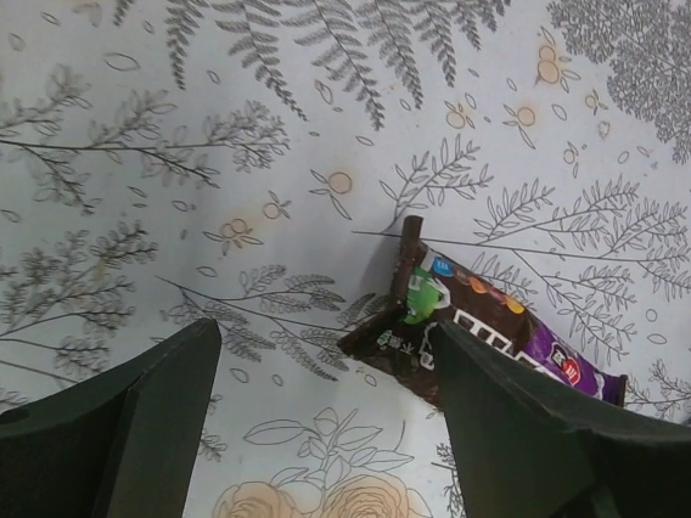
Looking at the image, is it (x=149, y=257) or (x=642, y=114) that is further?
(x=642, y=114)

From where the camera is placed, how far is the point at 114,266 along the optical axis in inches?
5.91

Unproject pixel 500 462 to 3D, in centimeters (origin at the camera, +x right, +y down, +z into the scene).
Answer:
(3.0, 4.0, 9.1)

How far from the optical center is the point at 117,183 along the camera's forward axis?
0.152 m

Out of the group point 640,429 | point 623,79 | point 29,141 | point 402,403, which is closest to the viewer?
point 640,429

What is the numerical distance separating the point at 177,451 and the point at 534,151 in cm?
17.6

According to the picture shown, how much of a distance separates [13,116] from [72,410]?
112 millimetres

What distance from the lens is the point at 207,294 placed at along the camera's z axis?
0.158m

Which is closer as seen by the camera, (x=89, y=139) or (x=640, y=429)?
(x=640, y=429)

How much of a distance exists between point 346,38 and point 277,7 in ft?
0.088

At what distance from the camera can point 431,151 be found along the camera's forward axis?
187mm

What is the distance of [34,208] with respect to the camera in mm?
144

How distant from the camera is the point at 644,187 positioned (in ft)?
0.716

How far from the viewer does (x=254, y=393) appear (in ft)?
0.527

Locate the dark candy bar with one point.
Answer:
(479,327)

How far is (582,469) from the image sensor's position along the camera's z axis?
0.062 metres

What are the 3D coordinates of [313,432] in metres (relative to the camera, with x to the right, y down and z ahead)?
(-0.012, 0.062, 0.166)

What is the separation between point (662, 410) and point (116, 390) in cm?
23.1
